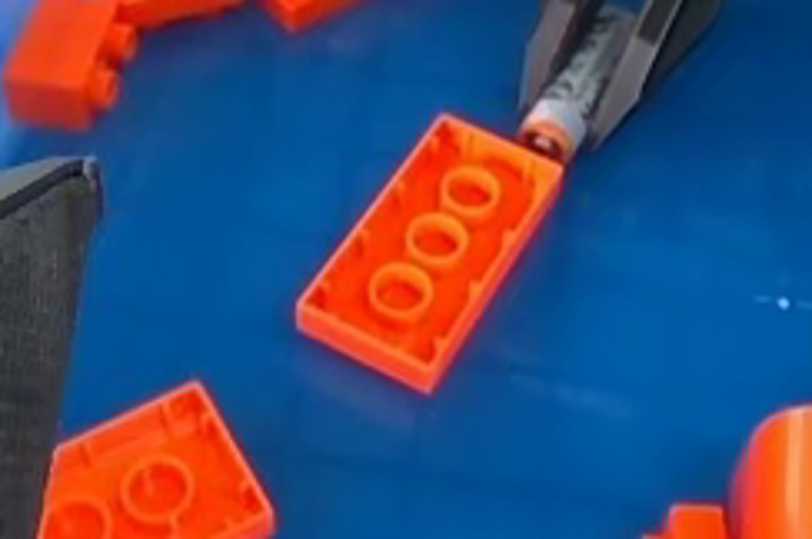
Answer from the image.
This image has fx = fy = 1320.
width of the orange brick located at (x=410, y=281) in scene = 3.0 centimetres
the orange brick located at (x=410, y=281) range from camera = 25.1 centimetres
